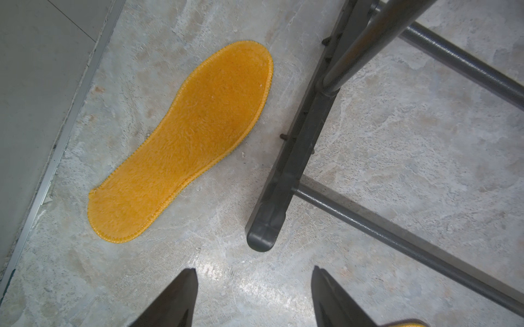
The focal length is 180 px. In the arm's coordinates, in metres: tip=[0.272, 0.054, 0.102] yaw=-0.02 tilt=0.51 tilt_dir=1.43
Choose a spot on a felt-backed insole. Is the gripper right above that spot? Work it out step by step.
Felt-backed insole: pixel (211, 116)
Where the gripper would land: (249, 232)
Gap right in the image ≈ -0.037 m
Gap up in the image ≈ 0.106 m
Image right, in the arm's axes = (cos(yaw), sin(yaw)) = (cos(-0.02), sin(-0.02)) = (1.000, -0.020)
Image up, in the arm's axes = (-sin(yaw), cos(yaw)) = (0.020, 1.000)
Move = gap right × image right + gap up × image up = -0.037 × (1.000, -0.020) + 0.106 × (0.020, 1.000) = (-0.035, 0.107) m
New position = tip + move = (0.272, 0.054) + (-0.035, 0.107) = (0.237, 0.161) m
Distance to move = √((-0.035)² + 0.107²) = 0.113 m
Lined up (within 0.02 m)? 0.113 ≥ 0.02, so no
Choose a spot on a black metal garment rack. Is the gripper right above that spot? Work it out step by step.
Black metal garment rack: pixel (359, 38)
Where the gripper would land: (249, 232)
Gap right in the image ≈ 0.067 m
Gap up in the image ≈ 0.128 m
Image right, in the arm's axes = (cos(yaw), sin(yaw)) = (cos(-0.02), sin(-0.02)) = (1.000, -0.020)
Image up, in the arm's axes = (-sin(yaw), cos(yaw)) = (0.020, 1.000)
Move = gap right × image right + gap up × image up = 0.067 × (1.000, -0.020) + 0.128 × (0.020, 1.000) = (0.070, 0.127) m
New position = tip + move = (0.272, 0.054) + (0.070, 0.127) = (0.342, 0.181) m
Distance to move = √(0.070² + 0.127²) = 0.145 m
Lined up (within 0.02 m)? 0.145 ≥ 0.02, so no
